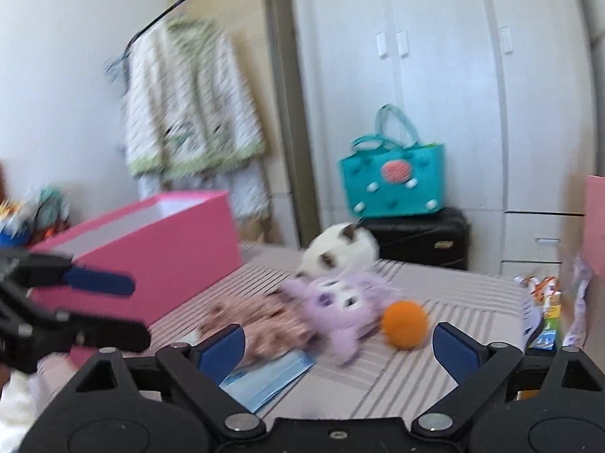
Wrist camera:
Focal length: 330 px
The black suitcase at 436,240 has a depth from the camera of 0.93 m.
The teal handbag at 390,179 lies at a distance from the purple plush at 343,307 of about 0.72 m.
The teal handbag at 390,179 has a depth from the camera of 0.93 m.
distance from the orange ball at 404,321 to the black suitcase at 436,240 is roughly 0.72 m
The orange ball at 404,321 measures 0.04 m across.
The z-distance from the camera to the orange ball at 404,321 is 0.26 m.
